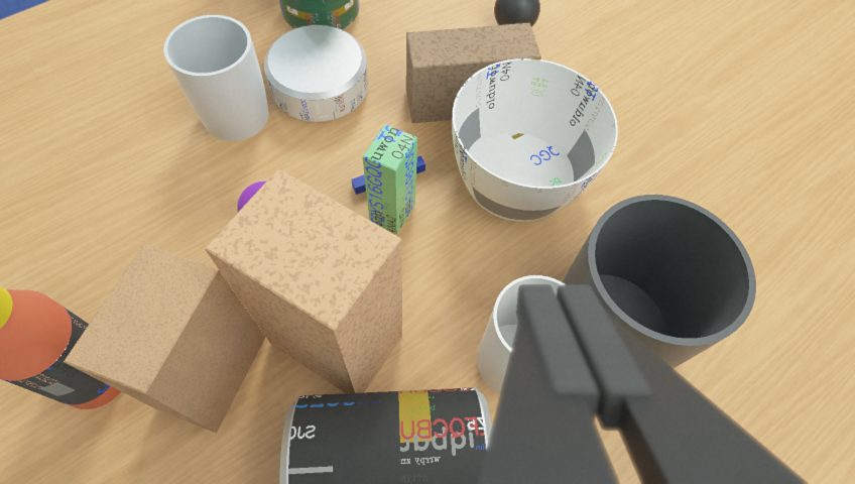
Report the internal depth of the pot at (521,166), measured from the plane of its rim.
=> 68 mm
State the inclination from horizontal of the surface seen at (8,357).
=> 68 deg
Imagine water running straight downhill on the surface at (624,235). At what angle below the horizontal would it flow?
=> 89 deg
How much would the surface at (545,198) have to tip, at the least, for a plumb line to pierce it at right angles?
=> 84 deg
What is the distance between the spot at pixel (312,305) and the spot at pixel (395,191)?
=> 145 mm
